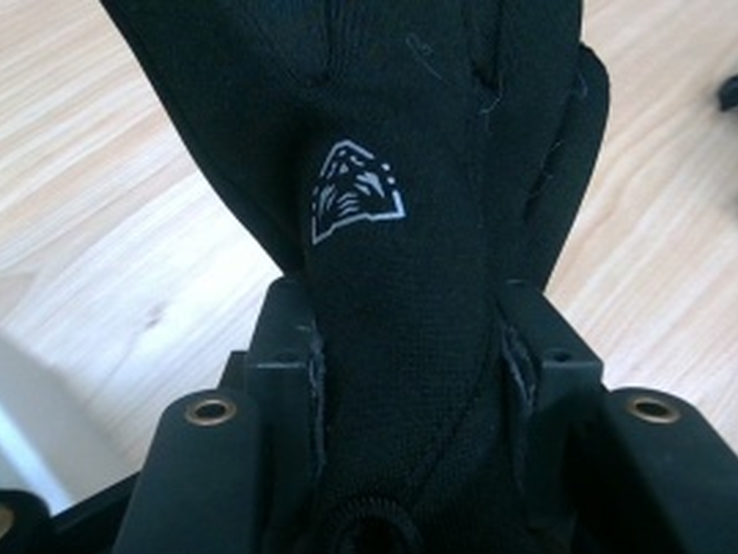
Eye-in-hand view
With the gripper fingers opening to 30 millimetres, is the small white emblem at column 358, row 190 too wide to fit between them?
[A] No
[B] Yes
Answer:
[A] No
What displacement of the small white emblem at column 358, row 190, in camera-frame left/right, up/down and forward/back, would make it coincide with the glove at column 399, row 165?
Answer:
right: 7 millimetres, up: 4 millimetres and forward: 1 millimetre
